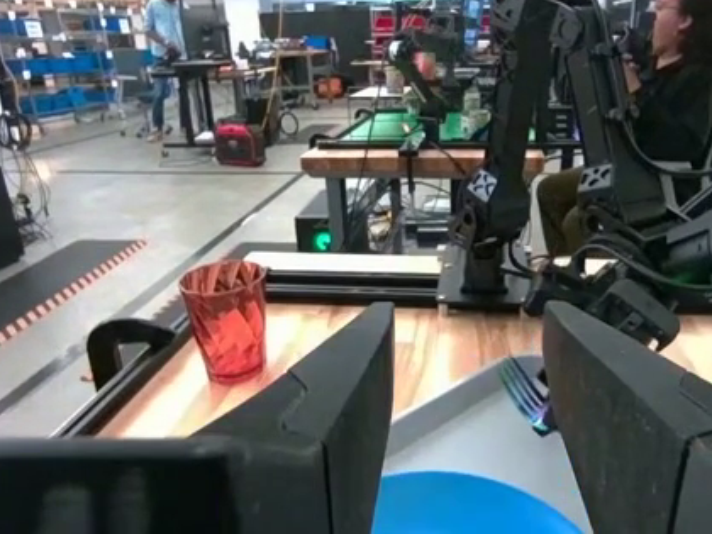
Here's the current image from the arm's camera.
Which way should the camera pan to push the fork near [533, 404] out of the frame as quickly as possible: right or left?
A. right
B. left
B.

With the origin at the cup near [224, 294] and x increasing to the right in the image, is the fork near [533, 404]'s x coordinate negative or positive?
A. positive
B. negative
A.

